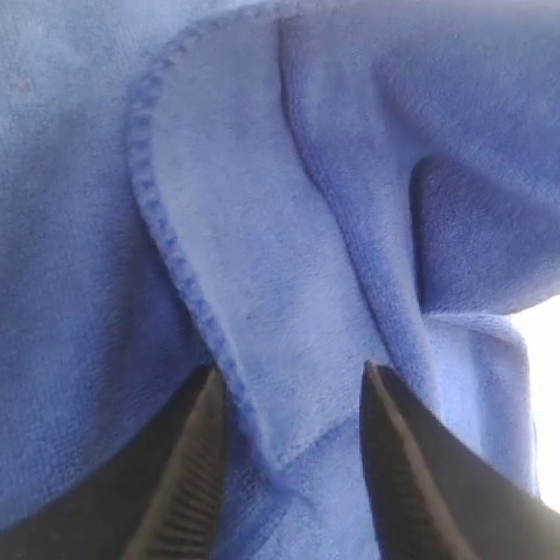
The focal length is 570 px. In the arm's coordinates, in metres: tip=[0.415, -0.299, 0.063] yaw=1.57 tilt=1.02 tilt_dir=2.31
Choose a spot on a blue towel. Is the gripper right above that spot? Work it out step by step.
Blue towel: pixel (288, 193)
Spot straight below the gripper: (235, 406)
Gap right in the image ≈ 0.027 m
Gap up in the image ≈ 0.060 m
Image right, in the arm's axes = (cos(yaw), sin(yaw)) = (cos(1.57), sin(1.57)) = (0.001, 1.000)
Image up, in the arm's axes = (-sin(yaw), cos(yaw)) = (-1.000, 0.001)
Move = gap right × image right + gap up × image up = 0.027 × (0.001, 1.000) + 0.060 × (-1.000, 0.001) = (-0.060, 0.027) m
New position = tip + move = (0.415, -0.299) + (-0.060, 0.027) = (0.355, -0.272) m
Distance to move = √((-0.060)² + 0.027²) = 0.066 m
Lined up (within 0.02 m)? 0.066 ≥ 0.02, so no
